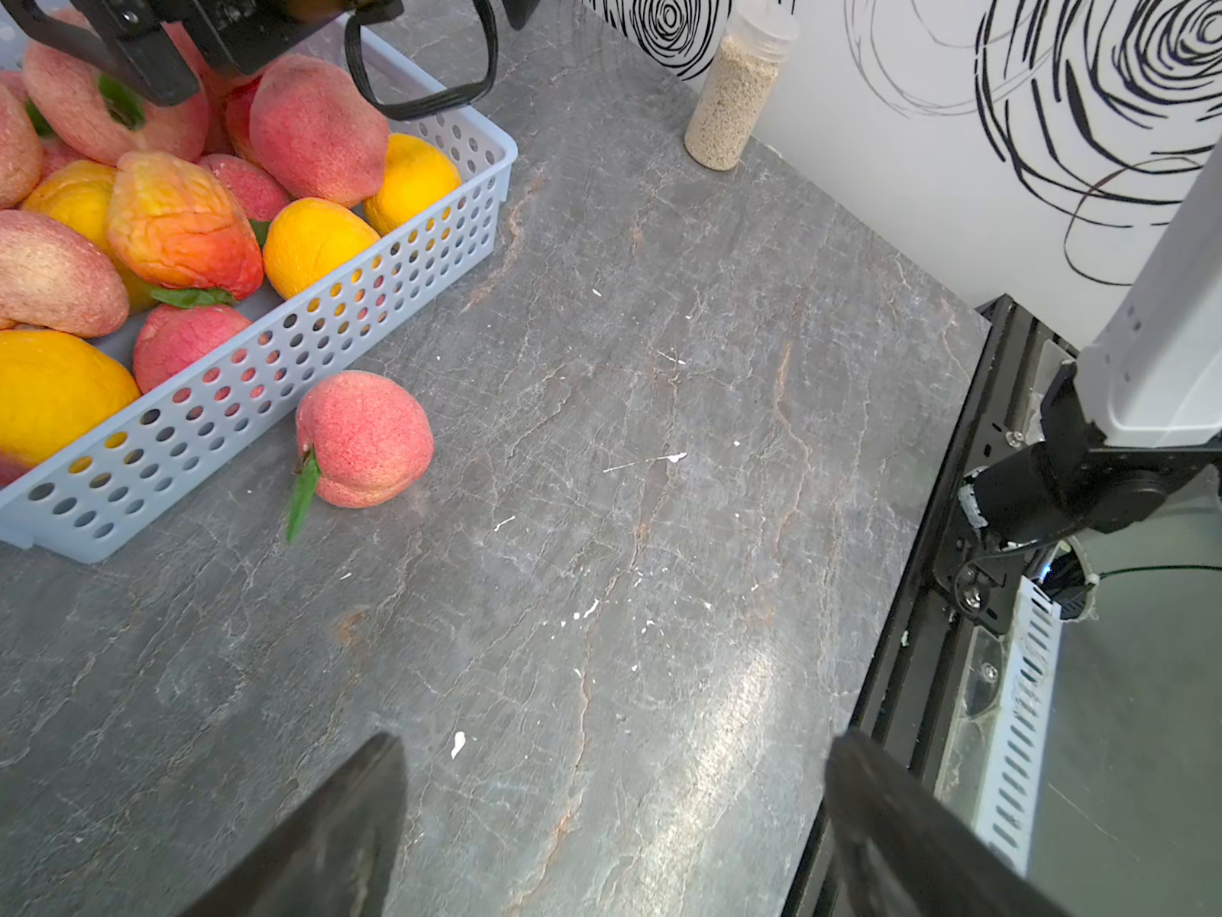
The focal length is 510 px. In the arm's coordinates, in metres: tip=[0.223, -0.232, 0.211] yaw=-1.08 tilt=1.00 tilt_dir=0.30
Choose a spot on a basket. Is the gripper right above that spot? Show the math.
Basket: pixel (77, 507)
Where the gripper would land: (504, 762)
Error right in the picture ~ -0.197 m
Error up in the picture ~ 0.092 m
Picture right, in the arm's axes = (cos(yaw), sin(yaw)) = (cos(-1.08), sin(-1.08)) = (0.471, -0.882)
Picture up, in the arm's axes = (-sin(yaw), cos(yaw)) = (0.882, 0.471)
Move = error right * picture right + error up * picture up = -0.197 * (0.471, -0.882) + 0.092 * (0.882, 0.471) = (-0.012, 0.217) m
Goal = tip + move = (0.223, -0.232) + (-0.012, 0.217) = (0.211, -0.015) m
Length of the move = sqrt((-0.012)**2 + 0.217**2) = 0.217 m
Lined up (within 0.02 m)? 0.217 >= 0.02, so no
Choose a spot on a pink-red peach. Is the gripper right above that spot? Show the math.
Pink-red peach: pixel (362, 425)
Where the gripper would land: (504, 762)
Error right in the picture ~ -0.090 m
Error up in the picture ~ 0.139 m
Picture right, in the arm's axes = (cos(yaw), sin(yaw)) = (cos(-1.08), sin(-1.08)) = (0.471, -0.882)
Picture up, in the arm's axes = (-sin(yaw), cos(yaw)) = (0.882, 0.471)
Move = error right * picture right + error up * picture up = -0.090 * (0.471, -0.882) + 0.139 * (0.882, 0.471) = (0.080, 0.145) m
Goal = tip + move = (0.223, -0.232) + (0.080, 0.145) = (0.303, -0.087) m
Length of the move = sqrt(0.080**2 + 0.145**2) = 0.166 m
Lined up (within 0.02 m)? 0.166 >= 0.02, so no
